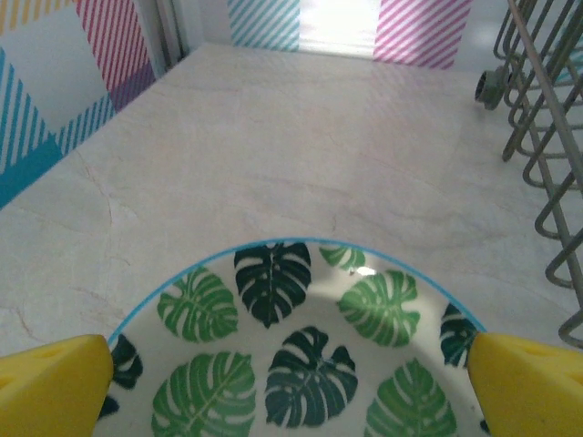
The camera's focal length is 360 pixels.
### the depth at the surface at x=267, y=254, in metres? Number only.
0.129

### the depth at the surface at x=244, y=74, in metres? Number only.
0.383

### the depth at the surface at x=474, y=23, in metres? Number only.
0.358

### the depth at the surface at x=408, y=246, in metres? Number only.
0.216

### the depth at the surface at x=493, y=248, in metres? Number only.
0.214

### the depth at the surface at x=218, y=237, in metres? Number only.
0.223

